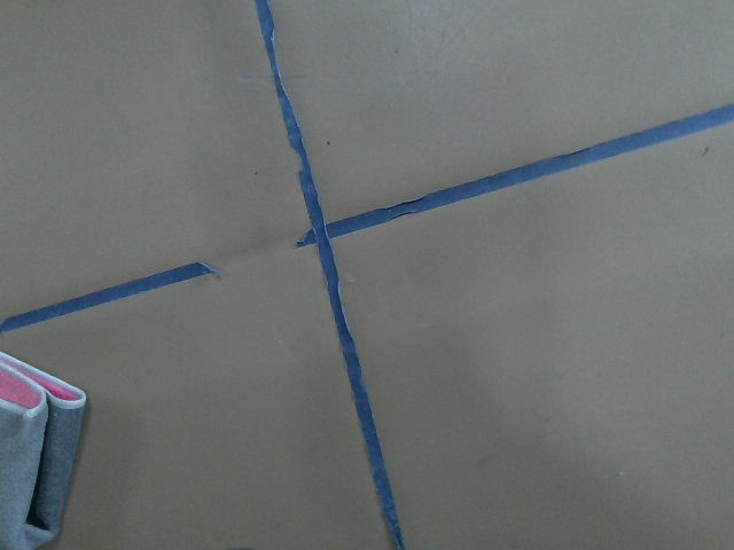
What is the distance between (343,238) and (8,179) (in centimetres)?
26.8

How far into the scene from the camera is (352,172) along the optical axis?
35.9 centimetres

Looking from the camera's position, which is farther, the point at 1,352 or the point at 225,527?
the point at 1,352

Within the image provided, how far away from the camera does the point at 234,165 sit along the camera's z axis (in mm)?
374

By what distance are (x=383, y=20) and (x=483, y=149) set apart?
0.11m

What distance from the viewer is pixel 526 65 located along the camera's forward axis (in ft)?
1.11

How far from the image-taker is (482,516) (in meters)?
0.35

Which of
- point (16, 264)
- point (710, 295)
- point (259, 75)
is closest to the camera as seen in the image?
point (710, 295)

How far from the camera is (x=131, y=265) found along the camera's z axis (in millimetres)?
389

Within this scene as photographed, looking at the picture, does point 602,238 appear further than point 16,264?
No

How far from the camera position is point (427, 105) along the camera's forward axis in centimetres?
35.0

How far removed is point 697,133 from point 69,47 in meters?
0.44

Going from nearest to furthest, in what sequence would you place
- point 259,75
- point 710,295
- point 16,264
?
point 710,295 → point 259,75 → point 16,264

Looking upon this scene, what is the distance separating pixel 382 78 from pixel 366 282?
137 mm

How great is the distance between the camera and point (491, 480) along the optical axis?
0.35 meters

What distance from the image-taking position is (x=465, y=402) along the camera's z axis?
0.35 m

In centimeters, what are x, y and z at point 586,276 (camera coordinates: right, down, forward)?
(13.7, 0.2, 33.4)

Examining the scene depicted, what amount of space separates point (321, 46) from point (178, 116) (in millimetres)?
114

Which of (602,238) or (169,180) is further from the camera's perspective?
(169,180)

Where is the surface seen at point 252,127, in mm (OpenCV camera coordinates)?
(-81, -102, 371)

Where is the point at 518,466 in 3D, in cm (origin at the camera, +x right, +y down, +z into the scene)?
(9.7, 12.5, 34.3)

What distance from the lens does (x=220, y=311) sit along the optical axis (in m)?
0.38

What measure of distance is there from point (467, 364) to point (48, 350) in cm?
31.2
